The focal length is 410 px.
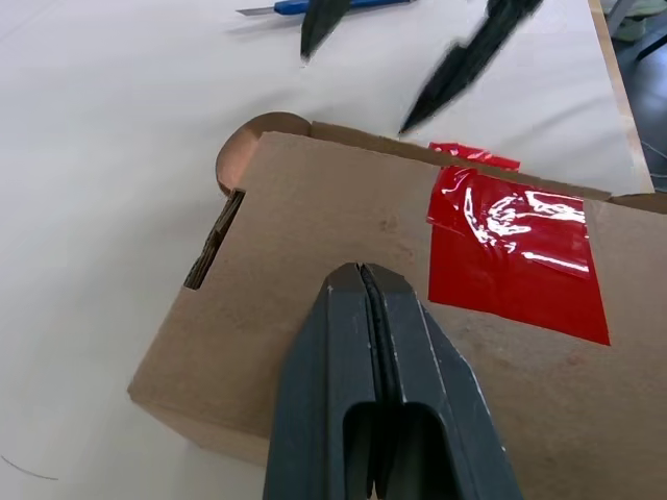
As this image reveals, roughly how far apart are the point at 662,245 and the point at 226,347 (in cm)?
12.4

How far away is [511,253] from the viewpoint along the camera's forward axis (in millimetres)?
111

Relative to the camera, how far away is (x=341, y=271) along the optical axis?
9.7 centimetres

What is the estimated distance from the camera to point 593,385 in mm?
92

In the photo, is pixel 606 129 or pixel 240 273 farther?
pixel 606 129

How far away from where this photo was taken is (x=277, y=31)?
0.892 feet

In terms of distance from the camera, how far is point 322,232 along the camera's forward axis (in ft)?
0.37

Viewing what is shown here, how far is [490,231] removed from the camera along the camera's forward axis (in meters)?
0.12

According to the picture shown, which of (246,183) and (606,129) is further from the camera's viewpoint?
(606,129)

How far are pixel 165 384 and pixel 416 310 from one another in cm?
5.6

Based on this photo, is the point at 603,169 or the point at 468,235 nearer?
the point at 468,235

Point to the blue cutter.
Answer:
(293, 6)

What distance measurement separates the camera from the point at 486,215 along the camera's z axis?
0.12 metres

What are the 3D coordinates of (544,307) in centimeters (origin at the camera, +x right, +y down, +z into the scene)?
(5.3, 1.4, 10.2)

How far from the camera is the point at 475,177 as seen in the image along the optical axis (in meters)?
0.13

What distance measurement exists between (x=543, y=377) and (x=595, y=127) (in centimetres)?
19.0

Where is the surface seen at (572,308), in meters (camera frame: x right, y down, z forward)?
(0.060, 0.014, 0.103)
